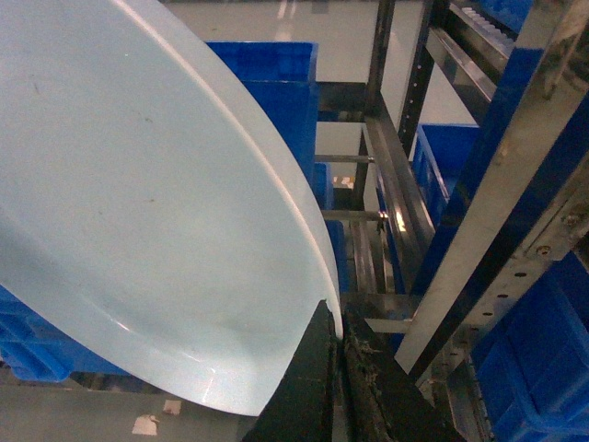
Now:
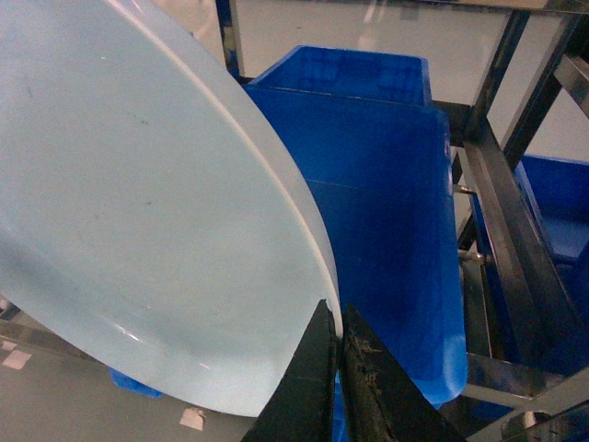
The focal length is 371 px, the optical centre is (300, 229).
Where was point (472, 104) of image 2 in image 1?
[366, 81]
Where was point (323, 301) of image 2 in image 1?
on the gripper
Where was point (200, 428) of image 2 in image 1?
[154, 433]
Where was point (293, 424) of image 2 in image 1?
on the gripper
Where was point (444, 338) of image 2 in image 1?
hidden
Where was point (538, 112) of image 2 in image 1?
[422, 83]
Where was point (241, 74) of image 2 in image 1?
hidden
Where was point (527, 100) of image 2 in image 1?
[410, 73]
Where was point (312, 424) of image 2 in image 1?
on the gripper
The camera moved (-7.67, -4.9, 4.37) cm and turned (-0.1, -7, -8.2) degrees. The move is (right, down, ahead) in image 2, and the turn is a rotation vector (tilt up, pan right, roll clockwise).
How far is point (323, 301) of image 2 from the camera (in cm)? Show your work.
Same point in image 1: it moves with the camera, so can't triangulate
Depth ~ 9.2 cm
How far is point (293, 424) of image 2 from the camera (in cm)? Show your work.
Same point in image 1: it moves with the camera, so can't triangulate
Depth ~ 6.2 cm
